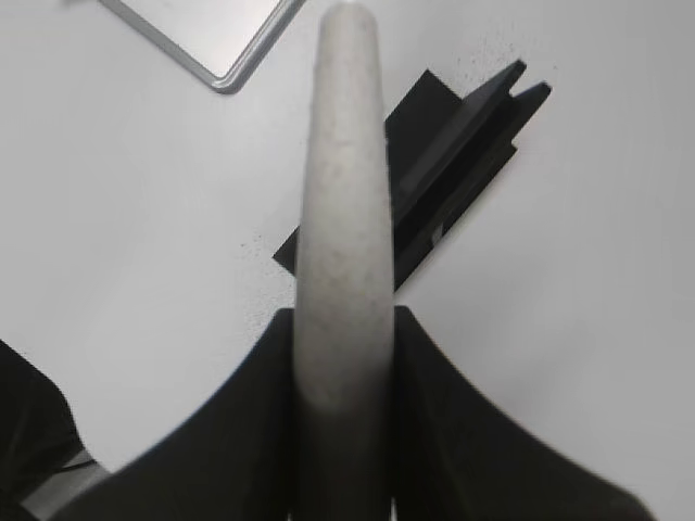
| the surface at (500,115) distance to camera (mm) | 237 |
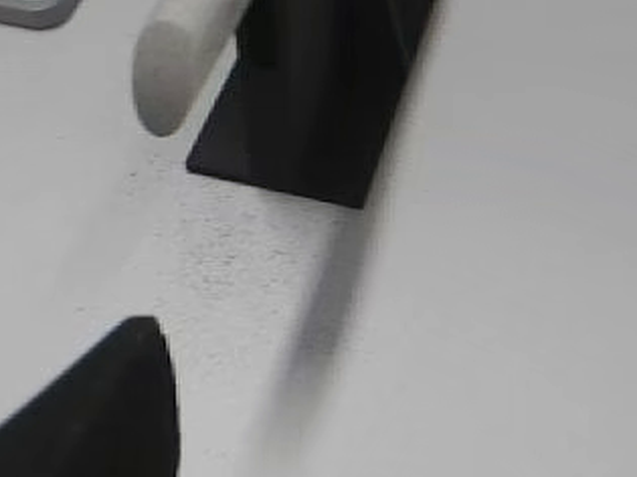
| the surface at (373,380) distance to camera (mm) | 369 |
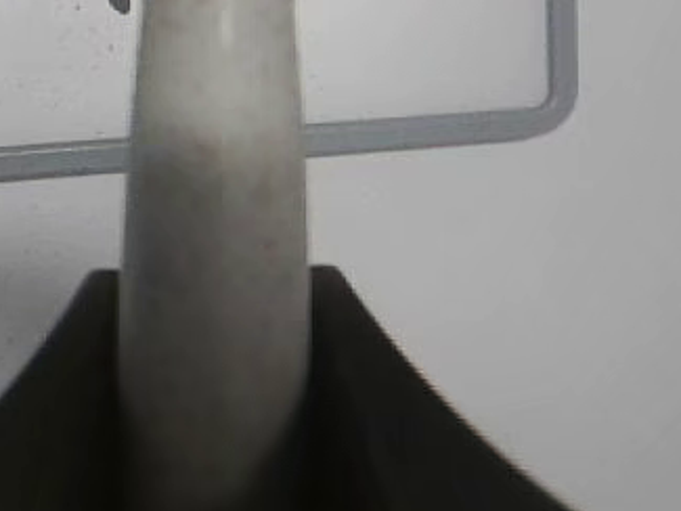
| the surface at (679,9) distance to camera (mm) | 277 |
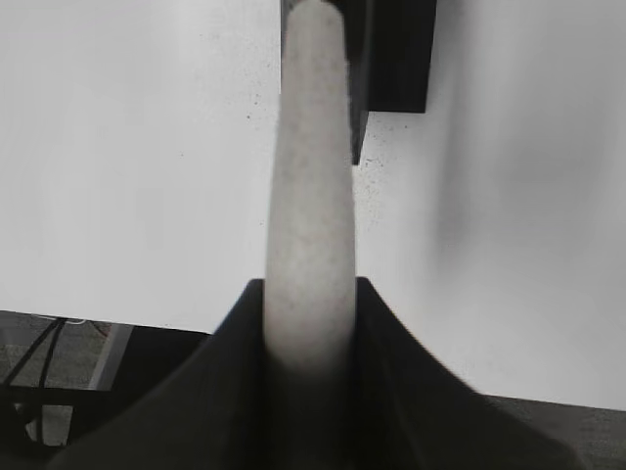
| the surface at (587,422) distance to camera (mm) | 1053 |
